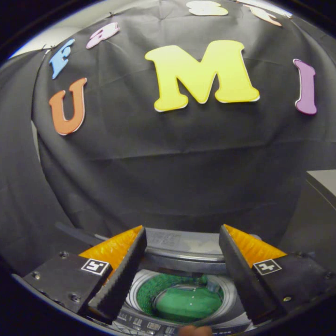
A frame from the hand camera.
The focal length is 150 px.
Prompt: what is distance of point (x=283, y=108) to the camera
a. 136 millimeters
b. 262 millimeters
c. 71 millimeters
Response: b

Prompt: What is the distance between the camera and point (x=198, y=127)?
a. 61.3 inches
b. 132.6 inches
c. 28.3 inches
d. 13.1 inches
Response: d

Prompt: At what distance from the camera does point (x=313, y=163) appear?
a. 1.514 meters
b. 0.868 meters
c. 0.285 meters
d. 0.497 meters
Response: c

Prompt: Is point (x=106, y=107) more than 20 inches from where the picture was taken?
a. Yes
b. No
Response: b

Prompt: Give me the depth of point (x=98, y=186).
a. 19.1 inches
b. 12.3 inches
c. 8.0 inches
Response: a

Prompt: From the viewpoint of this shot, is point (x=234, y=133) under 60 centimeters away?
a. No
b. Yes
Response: b

